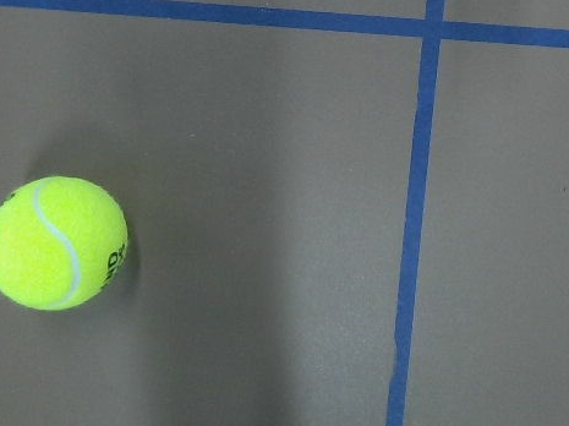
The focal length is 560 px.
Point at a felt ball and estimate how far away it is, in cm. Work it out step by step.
Pixel: (56, 238)
Endpoints: (8, 196), (101, 289)
Apparent size = √((101 − 8)² + (289 − 196)²) = 132 px
Real size ≈ 6.5 cm
Distance from the camera = focal length × real size ÷ apparent size = 560 × 6.5 ÷ 132 = 27.6 cm
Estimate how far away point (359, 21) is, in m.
0.319
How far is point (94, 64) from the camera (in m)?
0.325
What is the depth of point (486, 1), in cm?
31.6
